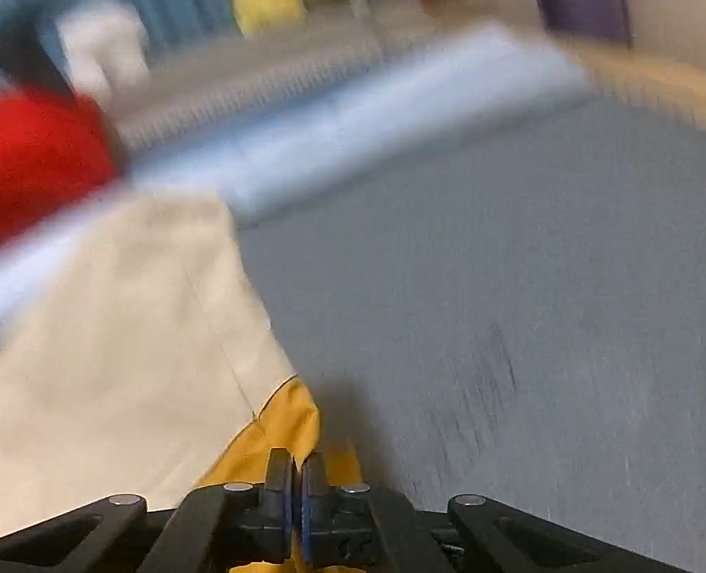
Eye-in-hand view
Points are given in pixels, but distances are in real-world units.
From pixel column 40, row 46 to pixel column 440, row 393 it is 888mm.
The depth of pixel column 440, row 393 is 319mm.
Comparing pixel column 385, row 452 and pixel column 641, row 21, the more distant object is pixel column 641, row 21.
